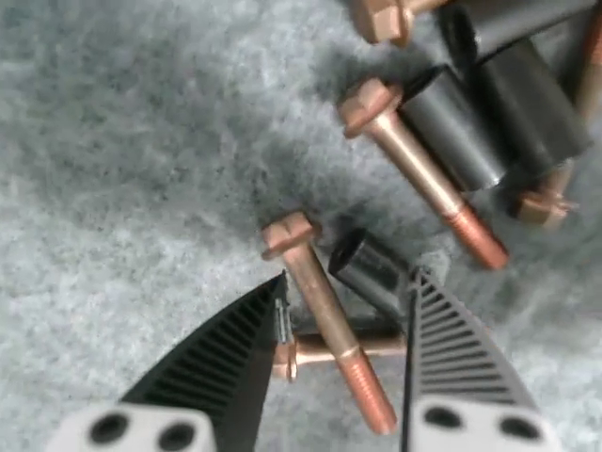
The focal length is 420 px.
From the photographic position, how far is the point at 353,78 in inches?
5.03

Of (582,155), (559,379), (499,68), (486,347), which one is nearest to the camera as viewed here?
(486,347)

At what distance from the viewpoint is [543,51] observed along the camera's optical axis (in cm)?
12.9

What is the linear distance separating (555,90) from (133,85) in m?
0.119

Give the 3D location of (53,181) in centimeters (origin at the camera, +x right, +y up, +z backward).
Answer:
(-7.6, 1.4, -13.0)

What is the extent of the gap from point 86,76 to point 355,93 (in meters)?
0.078

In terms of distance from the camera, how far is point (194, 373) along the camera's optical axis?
91 millimetres

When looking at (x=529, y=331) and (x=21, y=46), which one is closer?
(x=21, y=46)

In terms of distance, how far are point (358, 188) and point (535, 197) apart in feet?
0.173

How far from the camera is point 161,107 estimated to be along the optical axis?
12.7 cm

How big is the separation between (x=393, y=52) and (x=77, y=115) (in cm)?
9.5

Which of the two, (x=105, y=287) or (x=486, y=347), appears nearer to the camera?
(x=486, y=347)

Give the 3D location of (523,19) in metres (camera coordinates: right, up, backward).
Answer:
(0.059, 0.055, -0.114)

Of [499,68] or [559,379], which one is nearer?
[499,68]

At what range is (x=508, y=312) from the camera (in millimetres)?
151

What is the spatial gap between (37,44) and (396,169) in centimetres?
11.1

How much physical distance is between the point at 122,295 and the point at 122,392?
37 millimetres

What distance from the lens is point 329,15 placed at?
0.123 meters

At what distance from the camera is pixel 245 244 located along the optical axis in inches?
5.46

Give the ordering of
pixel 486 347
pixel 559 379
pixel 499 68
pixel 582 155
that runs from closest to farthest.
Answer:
pixel 486 347
pixel 499 68
pixel 582 155
pixel 559 379

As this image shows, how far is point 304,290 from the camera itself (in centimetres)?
13.4

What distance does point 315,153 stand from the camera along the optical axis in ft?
0.435

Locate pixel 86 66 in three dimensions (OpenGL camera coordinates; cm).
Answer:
(-6.2, 4.6, -12.2)
